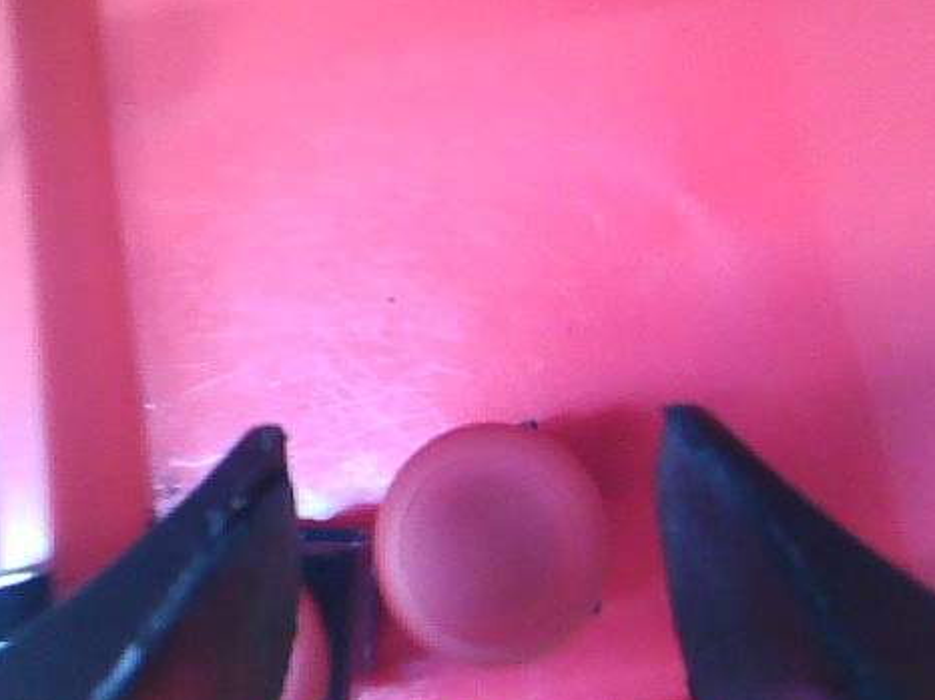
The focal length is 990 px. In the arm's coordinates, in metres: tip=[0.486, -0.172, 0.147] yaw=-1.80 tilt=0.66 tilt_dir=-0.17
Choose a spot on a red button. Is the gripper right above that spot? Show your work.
Red button: at (494, 538)
Spot straight below the gripper: (507, 504)
Gap right in the image ≈ -0.002 m
Gap up in the image ≈ -0.005 m
Image right, in the arm's axes = (cos(yaw), sin(yaw)) = (cos(-1.80), sin(-1.80)) = (-0.227, -0.974)
Image up, in the arm's axes = (-sin(yaw), cos(yaw)) = (0.974, -0.227)
Move = gap right × image right + gap up × image up = -0.002 × (-0.227, -0.974) + (-0.005) × (0.974, -0.227) = (-0.004, 0.003) m
Goal = tip + move = (0.486, -0.172) + (-0.004, 0.003) = (0.482, -0.169) m
Distance to move = √((-0.004)² + 0.003²) = 0.005 m
Lined up (within 0.02 m)? 0.005 < 0.02, so yes
